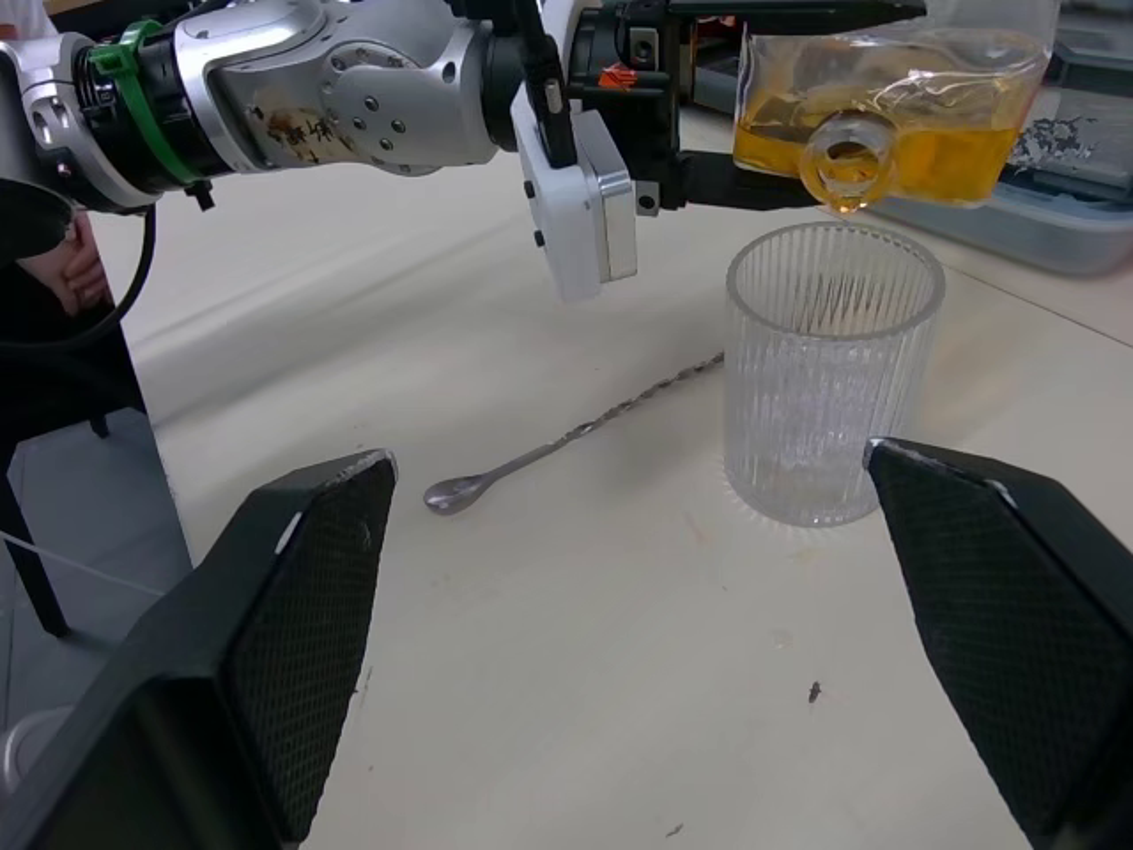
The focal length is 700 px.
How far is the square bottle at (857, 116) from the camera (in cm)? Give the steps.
True span ≈ 8.6 cm
Endpoints: (735, 124), (1028, 106)
Span in the image = √((1028 − 735)² + (124 − 106)²) = 294 px
Distance = focal length × true span ÷ span in the image = 700 × 8.6 ÷ 294 = 20.5 cm
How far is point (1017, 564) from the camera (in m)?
0.070
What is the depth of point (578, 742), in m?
0.219
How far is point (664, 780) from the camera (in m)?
0.208
